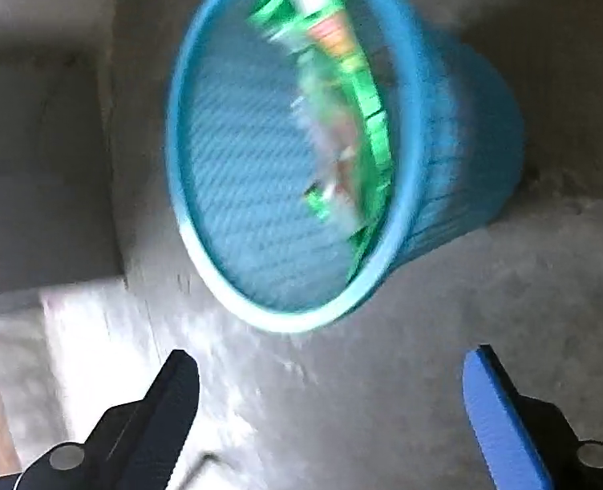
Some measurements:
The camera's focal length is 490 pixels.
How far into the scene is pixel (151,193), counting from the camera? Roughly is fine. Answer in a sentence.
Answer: That's 0.90 metres.
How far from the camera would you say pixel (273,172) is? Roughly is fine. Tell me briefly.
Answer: About 0.40 metres from the camera.
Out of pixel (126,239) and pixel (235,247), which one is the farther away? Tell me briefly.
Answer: Probably pixel (126,239).
